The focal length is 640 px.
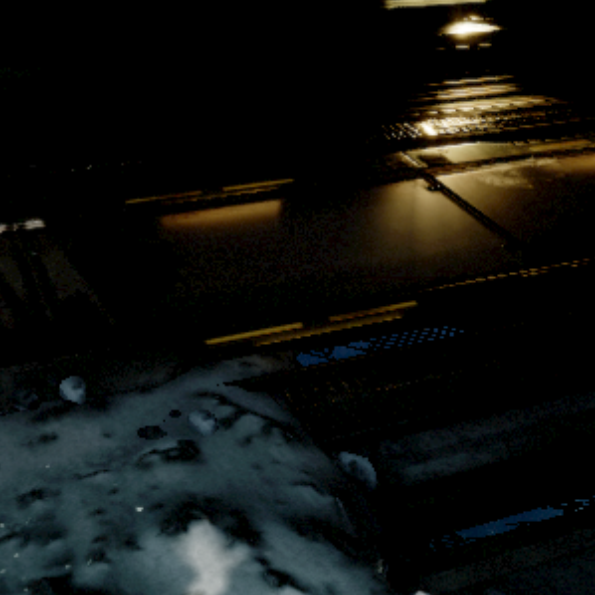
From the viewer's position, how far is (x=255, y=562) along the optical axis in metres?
1.92

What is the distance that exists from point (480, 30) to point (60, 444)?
22.0 feet

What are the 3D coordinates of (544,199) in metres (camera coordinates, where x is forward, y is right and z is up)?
(5.63, 1.82, 0.67)

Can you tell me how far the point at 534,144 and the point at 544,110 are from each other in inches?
43.0

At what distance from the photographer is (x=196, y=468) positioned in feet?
8.28

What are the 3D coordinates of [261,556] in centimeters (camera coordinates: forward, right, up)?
(196, -11, -84)

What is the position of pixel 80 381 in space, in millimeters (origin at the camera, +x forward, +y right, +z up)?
(3007, -1076, -411)

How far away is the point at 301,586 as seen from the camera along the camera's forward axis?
1.84 metres

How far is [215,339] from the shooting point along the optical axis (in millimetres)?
3561

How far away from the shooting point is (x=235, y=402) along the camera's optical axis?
10.2 ft

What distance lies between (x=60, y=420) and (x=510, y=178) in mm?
4407

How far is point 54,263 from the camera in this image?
4046 mm

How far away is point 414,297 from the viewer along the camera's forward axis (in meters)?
4.18

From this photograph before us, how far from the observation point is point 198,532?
2017 mm

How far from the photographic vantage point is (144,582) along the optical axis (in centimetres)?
182
